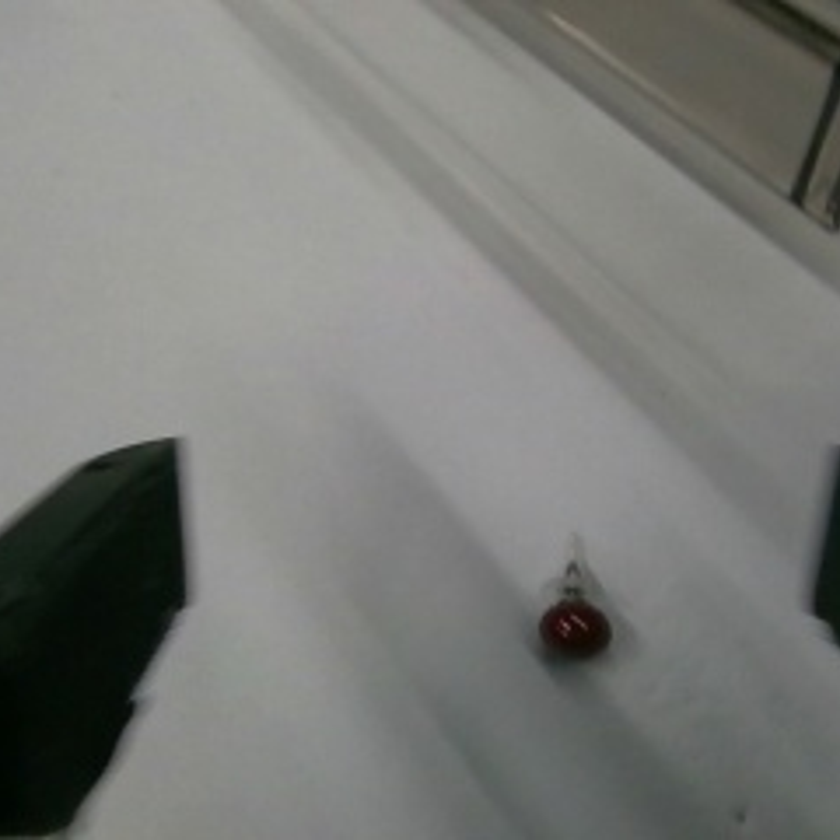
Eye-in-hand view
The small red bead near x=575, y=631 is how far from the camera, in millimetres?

It's 119 mm away.

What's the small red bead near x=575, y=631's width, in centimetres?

1.1 cm wide.

